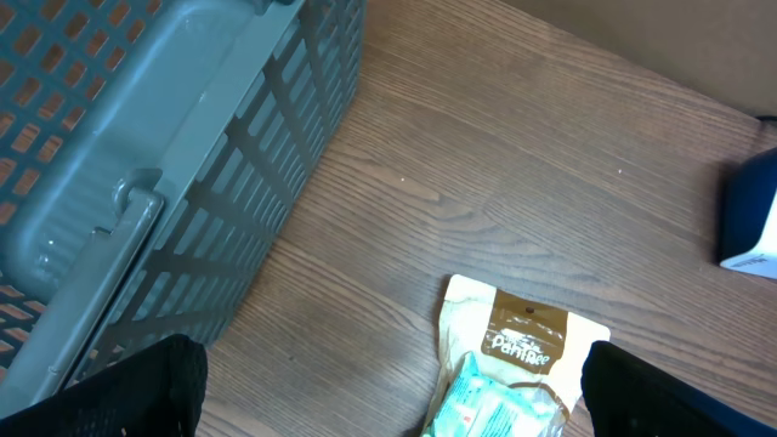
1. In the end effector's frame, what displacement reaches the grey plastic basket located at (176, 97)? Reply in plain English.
The end effector reaches the grey plastic basket with its fingertips after moving 23.3 cm to the left, 0.4 cm up and 37.1 cm forward.
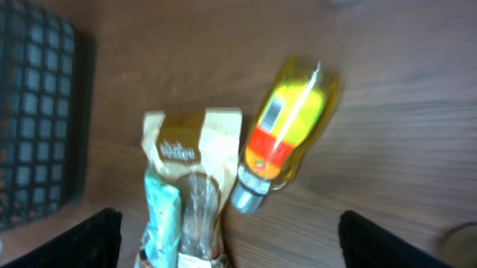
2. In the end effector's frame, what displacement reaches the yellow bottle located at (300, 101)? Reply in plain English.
The end effector reaches the yellow bottle with its fingertips after moving 5.6 cm to the right, 0.8 cm up and 13.4 cm forward.
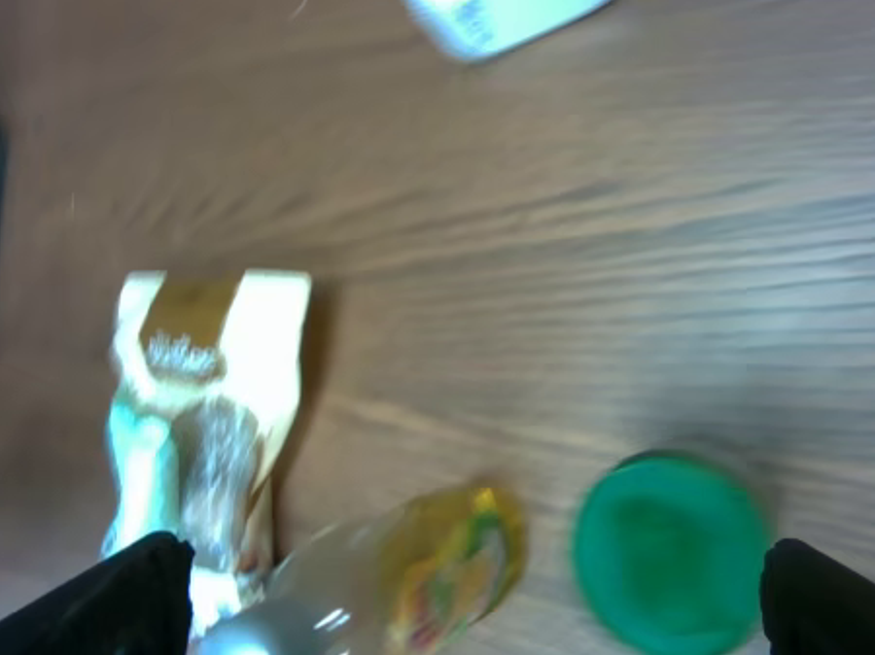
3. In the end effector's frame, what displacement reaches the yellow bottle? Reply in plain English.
The end effector reaches the yellow bottle with its fingertips after moving 3.8 cm to the left, 8.9 cm down and 8.0 cm forward.
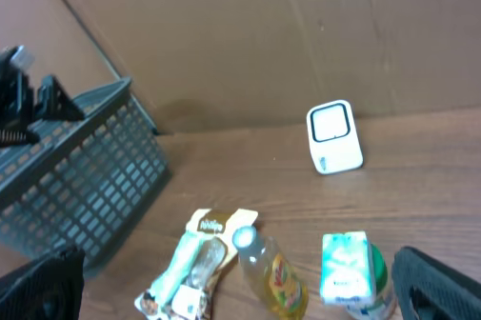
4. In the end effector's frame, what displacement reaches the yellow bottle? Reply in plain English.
The end effector reaches the yellow bottle with its fingertips after moving 3.7 cm to the right, 23.6 cm down and 19.7 cm forward.
